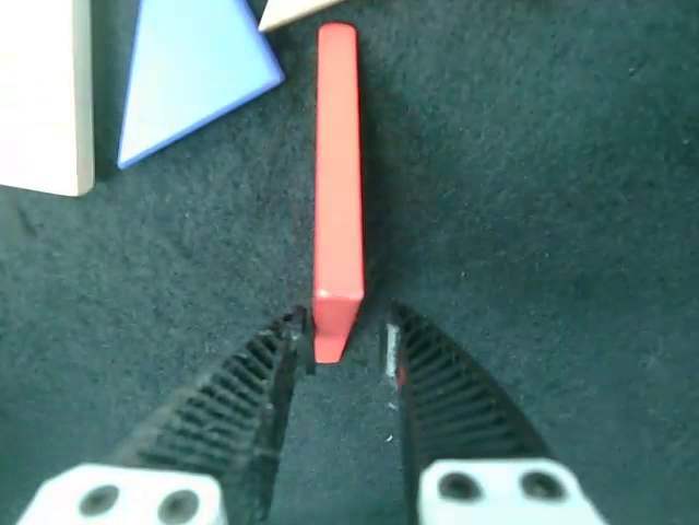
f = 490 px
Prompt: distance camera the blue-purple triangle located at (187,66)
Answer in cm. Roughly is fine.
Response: 12 cm

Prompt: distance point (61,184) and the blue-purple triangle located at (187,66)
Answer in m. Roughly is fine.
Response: 0.04 m

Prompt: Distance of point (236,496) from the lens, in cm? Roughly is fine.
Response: 8 cm

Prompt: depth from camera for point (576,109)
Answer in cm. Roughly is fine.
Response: 12 cm

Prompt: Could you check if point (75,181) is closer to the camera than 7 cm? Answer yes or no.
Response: No

